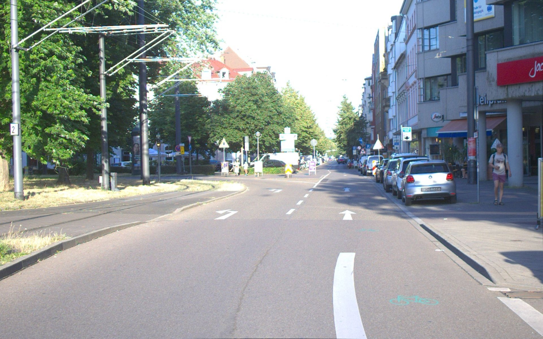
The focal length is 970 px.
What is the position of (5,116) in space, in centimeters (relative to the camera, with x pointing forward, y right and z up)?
(3541, -965, 181)

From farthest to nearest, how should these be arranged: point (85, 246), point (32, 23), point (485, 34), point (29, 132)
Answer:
point (485, 34)
point (32, 23)
point (29, 132)
point (85, 246)

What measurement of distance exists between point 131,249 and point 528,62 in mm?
24595

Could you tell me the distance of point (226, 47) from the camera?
7517 cm

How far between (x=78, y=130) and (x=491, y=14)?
71.4ft

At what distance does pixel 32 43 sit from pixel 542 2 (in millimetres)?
20062

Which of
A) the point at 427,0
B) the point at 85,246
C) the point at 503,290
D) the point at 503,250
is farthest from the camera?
the point at 427,0

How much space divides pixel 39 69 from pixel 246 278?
25316 millimetres

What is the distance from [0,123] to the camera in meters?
35.7

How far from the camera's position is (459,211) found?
27552 millimetres

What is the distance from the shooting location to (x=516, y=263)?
13394 millimetres

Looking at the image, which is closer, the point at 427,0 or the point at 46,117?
the point at 46,117

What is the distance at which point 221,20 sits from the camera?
7434 centimetres

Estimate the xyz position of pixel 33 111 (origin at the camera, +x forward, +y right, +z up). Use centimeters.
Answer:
(3653, -890, 206)

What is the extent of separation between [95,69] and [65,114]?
972 cm

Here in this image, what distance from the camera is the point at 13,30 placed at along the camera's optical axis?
117 feet

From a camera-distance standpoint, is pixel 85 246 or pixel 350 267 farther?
pixel 85 246

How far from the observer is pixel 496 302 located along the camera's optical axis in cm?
1034

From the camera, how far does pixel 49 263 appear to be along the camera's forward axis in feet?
46.6

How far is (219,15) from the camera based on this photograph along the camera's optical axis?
74.6m

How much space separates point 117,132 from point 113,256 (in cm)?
3718

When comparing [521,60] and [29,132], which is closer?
[29,132]

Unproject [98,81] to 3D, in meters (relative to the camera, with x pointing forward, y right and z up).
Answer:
(45.14, -7.98, 3.93)
